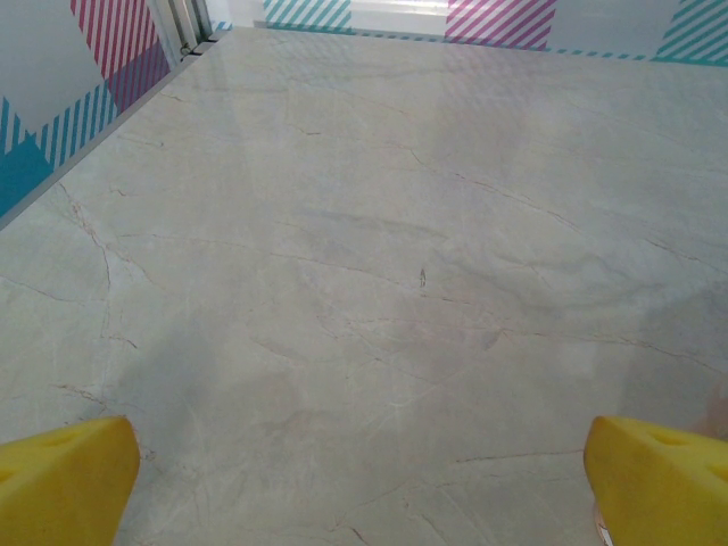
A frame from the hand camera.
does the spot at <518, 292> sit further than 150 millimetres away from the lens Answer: Yep
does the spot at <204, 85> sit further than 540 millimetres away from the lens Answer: Nope
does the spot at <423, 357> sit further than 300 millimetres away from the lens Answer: Nope
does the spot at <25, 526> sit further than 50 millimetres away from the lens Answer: Yep
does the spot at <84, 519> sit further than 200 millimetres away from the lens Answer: Nope
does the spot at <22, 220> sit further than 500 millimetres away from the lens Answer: Nope
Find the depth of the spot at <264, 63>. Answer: Roughly 357 millimetres
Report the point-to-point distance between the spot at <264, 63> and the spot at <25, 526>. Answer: Roughly 360 millimetres
